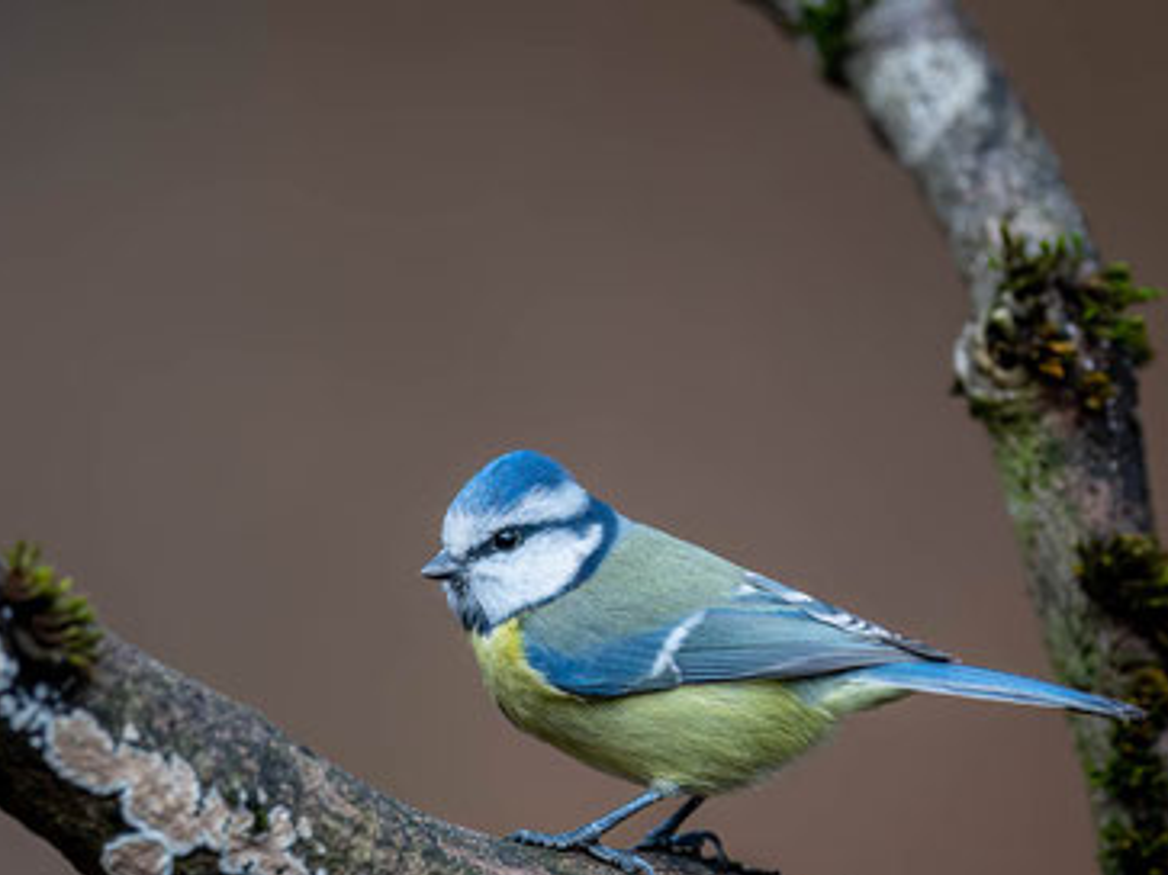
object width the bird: 0.05 metres
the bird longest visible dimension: 0.11 metres
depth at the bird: 0.37 metres
